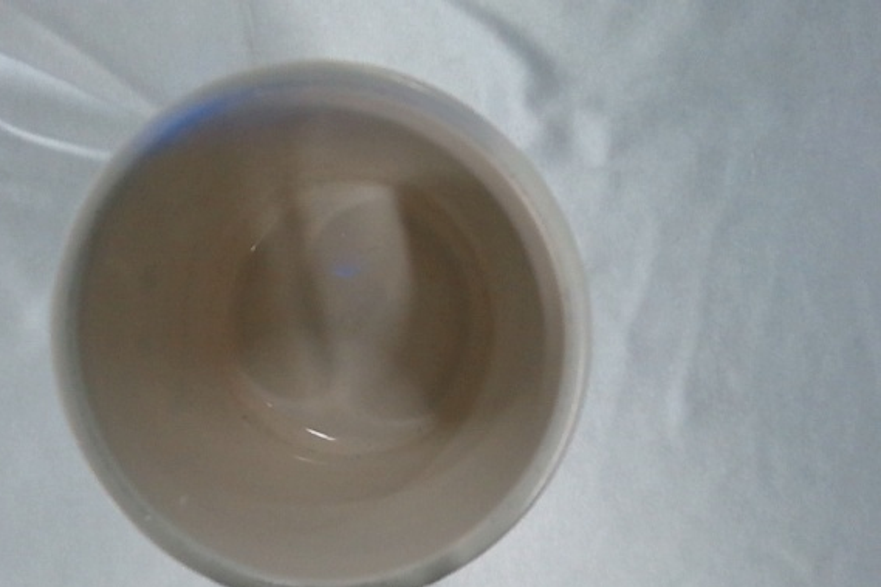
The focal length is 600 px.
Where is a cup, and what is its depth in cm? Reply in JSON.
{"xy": [321, 305], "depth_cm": 18.3}
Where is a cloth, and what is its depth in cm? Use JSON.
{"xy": [692, 561], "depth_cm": 29.0}
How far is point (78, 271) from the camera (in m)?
0.112
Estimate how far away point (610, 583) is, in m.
0.287
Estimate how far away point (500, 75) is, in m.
0.261
